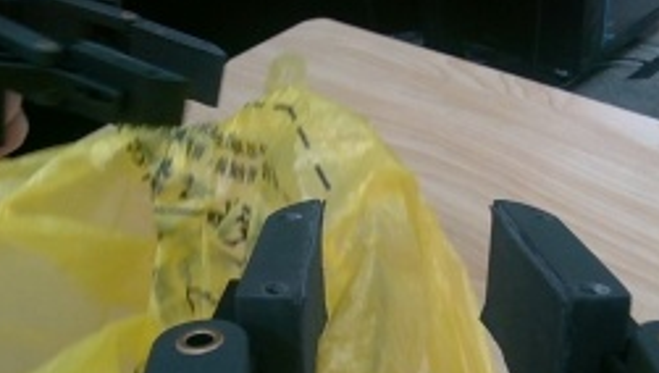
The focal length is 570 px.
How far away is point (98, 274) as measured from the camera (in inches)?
7.24

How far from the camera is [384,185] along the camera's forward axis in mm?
150

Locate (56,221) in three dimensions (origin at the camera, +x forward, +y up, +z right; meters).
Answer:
(0.182, -0.011, -0.085)

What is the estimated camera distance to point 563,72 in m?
1.438

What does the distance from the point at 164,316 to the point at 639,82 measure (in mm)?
1615

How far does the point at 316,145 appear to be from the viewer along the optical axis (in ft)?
0.555

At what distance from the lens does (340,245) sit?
0.450 feet

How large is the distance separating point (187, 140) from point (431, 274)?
0.095 m

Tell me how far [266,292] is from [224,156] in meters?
0.113

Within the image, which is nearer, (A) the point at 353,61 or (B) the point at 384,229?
(B) the point at 384,229

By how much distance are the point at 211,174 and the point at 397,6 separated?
1445 millimetres

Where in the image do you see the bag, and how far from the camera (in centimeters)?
(3, 253), 18.0 centimeters

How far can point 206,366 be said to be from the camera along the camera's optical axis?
0.207ft

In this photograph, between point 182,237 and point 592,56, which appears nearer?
point 182,237

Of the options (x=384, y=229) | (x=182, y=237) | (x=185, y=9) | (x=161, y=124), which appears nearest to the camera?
(x=384, y=229)

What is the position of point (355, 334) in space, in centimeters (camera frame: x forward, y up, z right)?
(12.6, -3.3, 0.6)

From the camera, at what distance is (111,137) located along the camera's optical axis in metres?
0.191

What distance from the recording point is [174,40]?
22.9 centimetres
